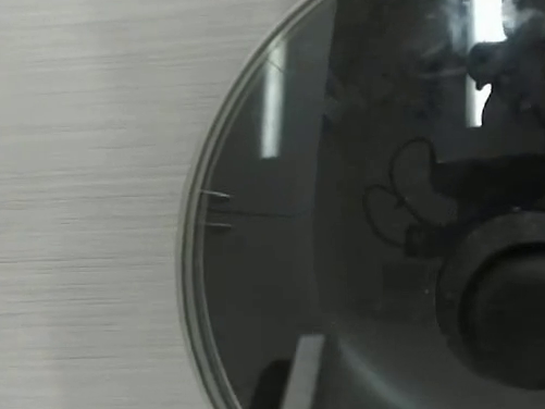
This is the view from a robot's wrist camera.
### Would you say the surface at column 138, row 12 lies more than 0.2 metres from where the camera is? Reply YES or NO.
YES

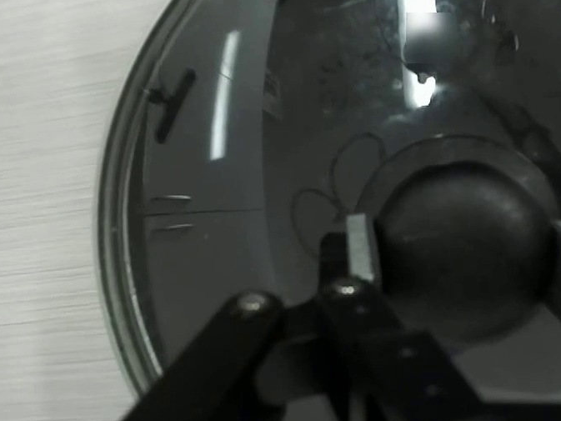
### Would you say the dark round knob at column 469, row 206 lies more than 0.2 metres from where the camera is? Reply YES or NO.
NO

